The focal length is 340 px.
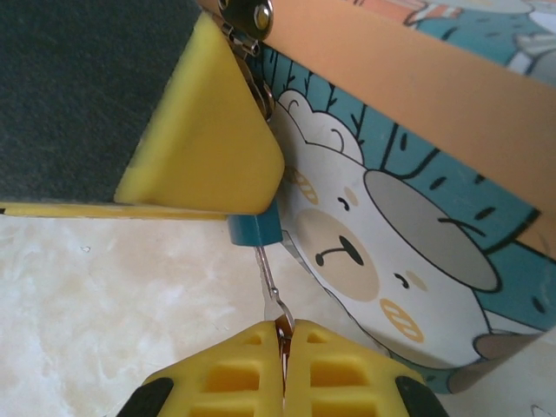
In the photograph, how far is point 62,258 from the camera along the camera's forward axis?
20.4 cm

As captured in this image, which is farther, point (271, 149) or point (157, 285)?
point (157, 285)

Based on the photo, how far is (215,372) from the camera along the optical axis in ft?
0.231

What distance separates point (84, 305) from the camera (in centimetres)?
18.4

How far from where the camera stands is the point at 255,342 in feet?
0.267

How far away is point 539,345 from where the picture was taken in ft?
0.415

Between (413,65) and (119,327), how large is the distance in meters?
0.176

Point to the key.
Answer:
(271, 291)

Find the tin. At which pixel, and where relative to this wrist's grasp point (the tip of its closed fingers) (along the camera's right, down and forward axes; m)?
[417, 218], offset (0.026, -0.034, -0.027)

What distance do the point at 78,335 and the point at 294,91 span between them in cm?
17.1

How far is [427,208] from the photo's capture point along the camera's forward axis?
63 millimetres

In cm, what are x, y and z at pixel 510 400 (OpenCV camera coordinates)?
(8.3, 6.7, 12.0)

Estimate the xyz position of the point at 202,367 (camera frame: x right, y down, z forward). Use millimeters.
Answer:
(-15, 31, 68)

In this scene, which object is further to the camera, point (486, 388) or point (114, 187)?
point (486, 388)

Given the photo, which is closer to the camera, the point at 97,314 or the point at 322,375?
the point at 322,375

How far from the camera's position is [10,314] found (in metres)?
0.193

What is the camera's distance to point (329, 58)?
0.217ft

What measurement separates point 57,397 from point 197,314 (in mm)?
77

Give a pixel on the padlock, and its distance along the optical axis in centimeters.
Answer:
(254, 229), 9.0 centimeters
